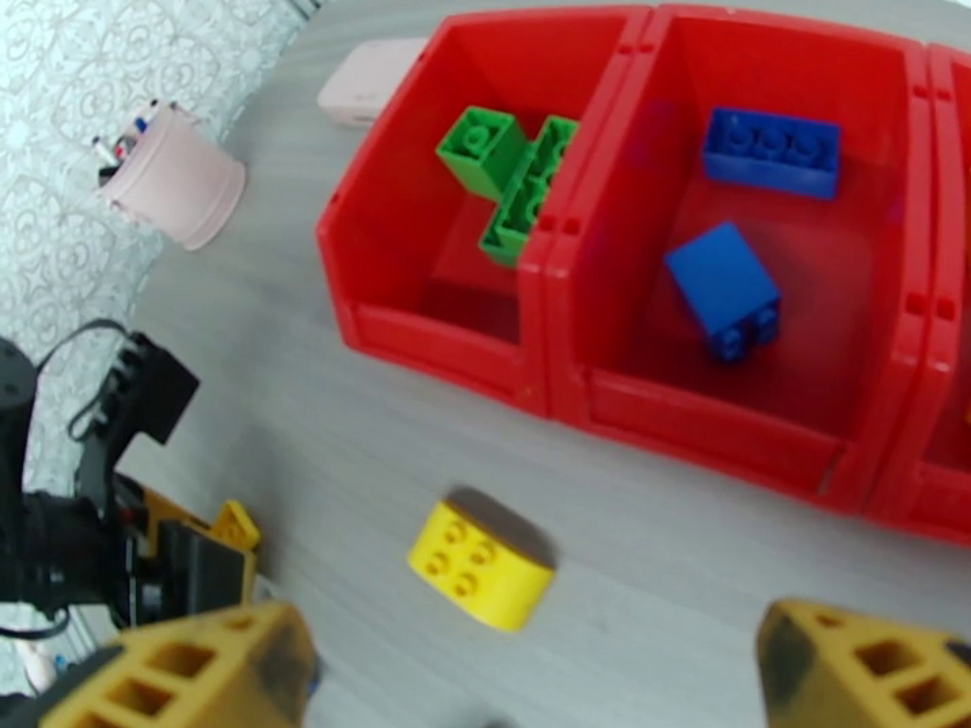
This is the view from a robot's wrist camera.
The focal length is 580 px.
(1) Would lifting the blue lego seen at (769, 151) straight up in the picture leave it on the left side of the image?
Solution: no
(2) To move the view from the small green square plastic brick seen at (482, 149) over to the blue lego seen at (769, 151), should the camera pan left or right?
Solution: right
